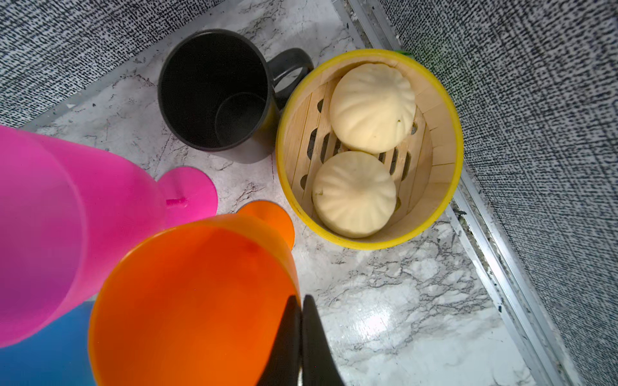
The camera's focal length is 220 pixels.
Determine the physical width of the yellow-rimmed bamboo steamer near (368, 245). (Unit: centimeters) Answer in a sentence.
The yellow-rimmed bamboo steamer near (368, 245) measures 15.8 cm across.
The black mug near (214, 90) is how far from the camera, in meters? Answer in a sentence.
Looking through the camera, the black mug near (214, 90) is about 0.212 m away.
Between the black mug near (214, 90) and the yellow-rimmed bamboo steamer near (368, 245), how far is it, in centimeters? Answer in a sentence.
The yellow-rimmed bamboo steamer near (368, 245) and the black mug near (214, 90) are 19.8 cm apart.
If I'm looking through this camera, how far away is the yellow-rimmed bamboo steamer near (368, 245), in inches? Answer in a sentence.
The yellow-rimmed bamboo steamer near (368, 245) lies at roughly 7.3 in from the camera.
